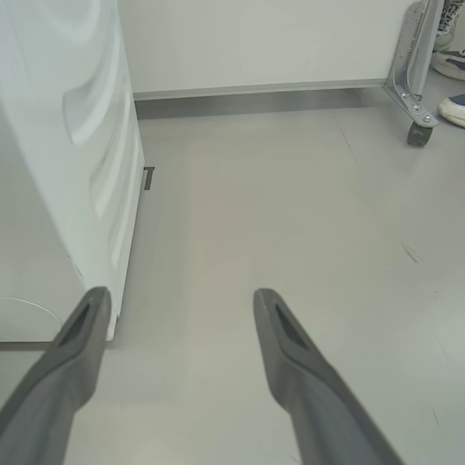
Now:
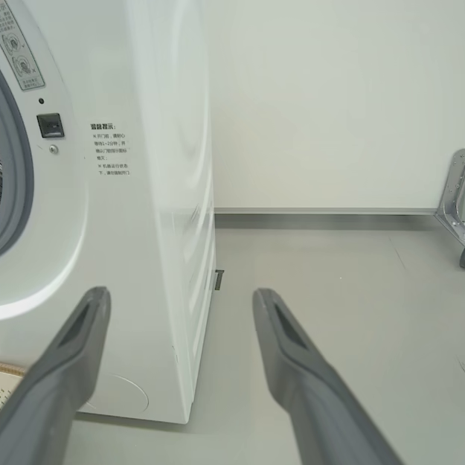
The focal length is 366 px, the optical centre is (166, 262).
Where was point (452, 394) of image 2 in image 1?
[394, 278]
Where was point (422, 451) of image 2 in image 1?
[361, 340]
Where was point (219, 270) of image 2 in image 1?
[149, 167]
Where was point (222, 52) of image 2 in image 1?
out of view
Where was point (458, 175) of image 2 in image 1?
[411, 36]
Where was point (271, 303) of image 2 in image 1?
on the gripper
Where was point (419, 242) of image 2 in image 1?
[367, 119]
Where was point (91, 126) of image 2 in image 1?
out of view
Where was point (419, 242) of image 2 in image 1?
[366, 120]
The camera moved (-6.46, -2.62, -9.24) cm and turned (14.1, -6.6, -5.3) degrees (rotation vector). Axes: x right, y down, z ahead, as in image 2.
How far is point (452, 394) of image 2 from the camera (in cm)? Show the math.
In image 1: (394, 278)
Lens distortion: too large to triangulate
Depth by eye ~ 58.1 cm
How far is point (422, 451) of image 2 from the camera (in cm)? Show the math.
In image 1: (361, 340)
Lens distortion: too large to triangulate
Depth by eye ~ 51.0 cm
